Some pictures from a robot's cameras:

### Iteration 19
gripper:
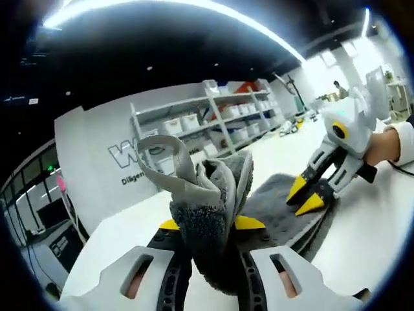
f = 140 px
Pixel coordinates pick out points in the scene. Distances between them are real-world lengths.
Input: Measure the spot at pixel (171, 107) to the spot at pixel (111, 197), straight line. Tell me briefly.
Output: It comes to 6.4 ft.

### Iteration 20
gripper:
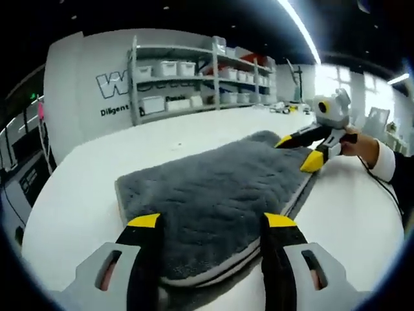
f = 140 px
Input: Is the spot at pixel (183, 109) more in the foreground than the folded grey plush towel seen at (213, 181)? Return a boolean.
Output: false
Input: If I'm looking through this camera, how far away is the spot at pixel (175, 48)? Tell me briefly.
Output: Looks like 5.5 ft.
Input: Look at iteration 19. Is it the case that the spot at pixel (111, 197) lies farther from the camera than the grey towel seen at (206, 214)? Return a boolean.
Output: true
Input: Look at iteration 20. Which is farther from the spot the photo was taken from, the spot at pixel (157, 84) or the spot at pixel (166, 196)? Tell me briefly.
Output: The spot at pixel (157, 84), it's more distant.

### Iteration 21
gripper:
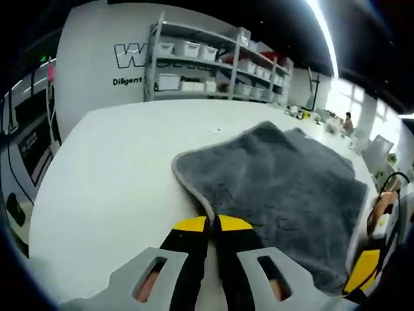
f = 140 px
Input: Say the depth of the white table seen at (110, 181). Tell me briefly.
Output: That's 0.5 ft.

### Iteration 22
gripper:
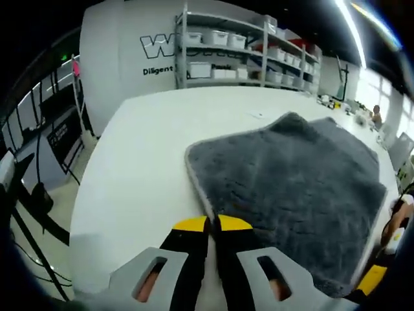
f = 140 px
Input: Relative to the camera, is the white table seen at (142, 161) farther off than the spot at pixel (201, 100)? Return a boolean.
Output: false
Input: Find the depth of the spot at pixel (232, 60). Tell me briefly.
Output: Approximately 7.7 ft.
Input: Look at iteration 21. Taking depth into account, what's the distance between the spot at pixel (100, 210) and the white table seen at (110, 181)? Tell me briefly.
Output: Looks like 0.2 ft.
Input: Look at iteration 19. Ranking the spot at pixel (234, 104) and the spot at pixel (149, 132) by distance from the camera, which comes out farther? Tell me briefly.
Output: That would be the spot at pixel (234, 104).
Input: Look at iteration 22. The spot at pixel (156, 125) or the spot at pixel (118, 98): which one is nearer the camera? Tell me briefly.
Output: That would be the spot at pixel (156, 125).
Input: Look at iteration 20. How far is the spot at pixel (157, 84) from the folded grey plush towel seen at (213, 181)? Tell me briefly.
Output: Somewhere around 8.9 ft.
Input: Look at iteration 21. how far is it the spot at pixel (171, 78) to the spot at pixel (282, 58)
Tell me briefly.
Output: Roughly 14.2 ft in a straight line.
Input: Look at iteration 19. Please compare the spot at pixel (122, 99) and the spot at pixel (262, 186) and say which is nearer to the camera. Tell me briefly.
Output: The spot at pixel (262, 186) is closest.
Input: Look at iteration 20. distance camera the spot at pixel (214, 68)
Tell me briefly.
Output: It's 7.3 ft away.
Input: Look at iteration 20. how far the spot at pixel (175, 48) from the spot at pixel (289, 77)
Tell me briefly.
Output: I get 15.5 ft.
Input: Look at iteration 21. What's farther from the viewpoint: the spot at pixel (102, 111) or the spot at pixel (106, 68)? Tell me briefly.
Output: My answer is the spot at pixel (106, 68).
